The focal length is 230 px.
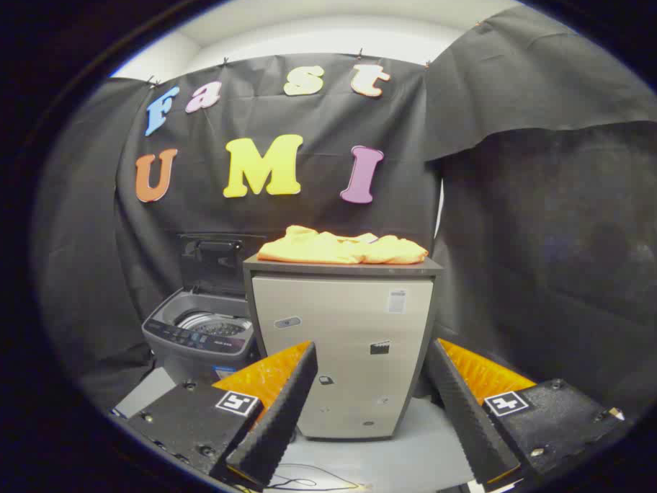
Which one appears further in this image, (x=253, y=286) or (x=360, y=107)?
(x=360, y=107)

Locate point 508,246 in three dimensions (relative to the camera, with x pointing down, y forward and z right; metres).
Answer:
(-0.006, 0.523, 0.512)

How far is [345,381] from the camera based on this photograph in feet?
1.654

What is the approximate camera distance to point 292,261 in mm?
429

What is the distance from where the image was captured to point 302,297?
0.437 metres

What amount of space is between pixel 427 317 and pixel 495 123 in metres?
0.590

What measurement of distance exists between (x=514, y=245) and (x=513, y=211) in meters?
0.113

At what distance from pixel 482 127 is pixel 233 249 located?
863 mm

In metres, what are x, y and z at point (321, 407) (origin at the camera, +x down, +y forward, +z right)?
(0.559, 0.545, -0.057)

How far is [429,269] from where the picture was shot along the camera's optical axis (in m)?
0.408

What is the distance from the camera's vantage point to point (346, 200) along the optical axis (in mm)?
1012

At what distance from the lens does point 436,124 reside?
2.480 feet

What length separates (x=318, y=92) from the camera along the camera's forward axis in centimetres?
86.2

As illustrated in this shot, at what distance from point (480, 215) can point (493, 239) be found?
0.114 metres

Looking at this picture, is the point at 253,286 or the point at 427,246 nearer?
the point at 253,286

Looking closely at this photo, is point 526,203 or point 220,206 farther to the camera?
point 220,206

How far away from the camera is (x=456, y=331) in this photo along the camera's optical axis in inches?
31.89
